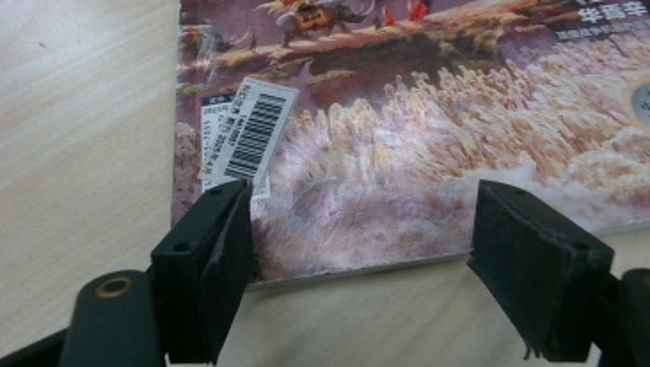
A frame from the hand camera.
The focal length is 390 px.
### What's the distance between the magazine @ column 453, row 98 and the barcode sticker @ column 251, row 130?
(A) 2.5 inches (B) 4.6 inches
A

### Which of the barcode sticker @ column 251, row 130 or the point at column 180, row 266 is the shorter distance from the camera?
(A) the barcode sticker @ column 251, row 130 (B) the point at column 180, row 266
B

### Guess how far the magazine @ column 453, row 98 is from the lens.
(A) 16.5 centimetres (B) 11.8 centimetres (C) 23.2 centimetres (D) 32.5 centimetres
B

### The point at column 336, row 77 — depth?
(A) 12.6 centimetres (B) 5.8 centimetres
A

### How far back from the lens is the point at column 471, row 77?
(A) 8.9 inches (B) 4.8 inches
B

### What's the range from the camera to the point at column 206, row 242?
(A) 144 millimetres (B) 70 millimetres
B

